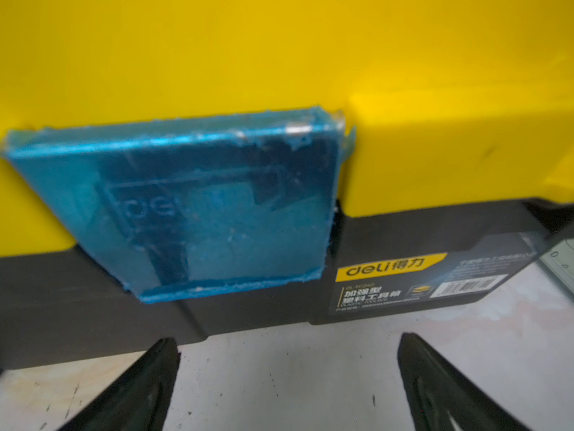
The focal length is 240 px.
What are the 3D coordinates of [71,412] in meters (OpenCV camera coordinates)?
(-0.129, 0.110, 0.145)

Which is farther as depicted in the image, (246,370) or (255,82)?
(246,370)

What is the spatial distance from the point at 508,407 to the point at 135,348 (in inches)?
9.14

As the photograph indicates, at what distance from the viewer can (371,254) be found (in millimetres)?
105

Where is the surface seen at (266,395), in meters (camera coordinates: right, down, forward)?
(-0.013, 0.103, 0.151)

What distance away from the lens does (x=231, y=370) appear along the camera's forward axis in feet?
0.522

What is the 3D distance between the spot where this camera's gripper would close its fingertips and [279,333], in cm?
8.2

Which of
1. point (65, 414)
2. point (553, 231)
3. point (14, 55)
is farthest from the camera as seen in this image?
point (65, 414)

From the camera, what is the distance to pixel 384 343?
168 millimetres

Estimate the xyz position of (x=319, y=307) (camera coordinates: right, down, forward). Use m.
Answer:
(0.020, 0.053, 0.149)

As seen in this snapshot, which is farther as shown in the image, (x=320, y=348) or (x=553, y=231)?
(x=320, y=348)

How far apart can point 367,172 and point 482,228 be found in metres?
0.076

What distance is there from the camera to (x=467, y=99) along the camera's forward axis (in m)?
0.056

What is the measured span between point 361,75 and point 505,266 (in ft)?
0.491

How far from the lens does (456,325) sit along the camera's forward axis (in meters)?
0.176

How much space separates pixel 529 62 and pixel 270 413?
181 mm

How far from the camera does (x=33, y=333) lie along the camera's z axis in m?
0.123

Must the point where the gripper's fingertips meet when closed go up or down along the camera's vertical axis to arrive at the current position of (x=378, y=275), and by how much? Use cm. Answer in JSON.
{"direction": "up", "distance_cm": 2.1}

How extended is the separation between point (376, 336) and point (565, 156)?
0.141m

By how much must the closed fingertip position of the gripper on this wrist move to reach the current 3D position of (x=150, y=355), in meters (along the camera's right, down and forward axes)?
(-0.046, -0.005, -0.015)

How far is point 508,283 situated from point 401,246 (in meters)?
0.162

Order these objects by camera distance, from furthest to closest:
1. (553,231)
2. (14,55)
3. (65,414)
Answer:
1. (65,414)
2. (553,231)
3. (14,55)

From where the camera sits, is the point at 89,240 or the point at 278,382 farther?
the point at 278,382

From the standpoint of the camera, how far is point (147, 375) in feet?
0.252

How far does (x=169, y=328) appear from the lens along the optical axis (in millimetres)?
142

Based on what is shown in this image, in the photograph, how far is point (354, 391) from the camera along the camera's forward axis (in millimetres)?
152

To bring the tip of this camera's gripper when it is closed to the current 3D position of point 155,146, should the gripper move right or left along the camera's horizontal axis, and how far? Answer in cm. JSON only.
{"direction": "left", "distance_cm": 2.7}
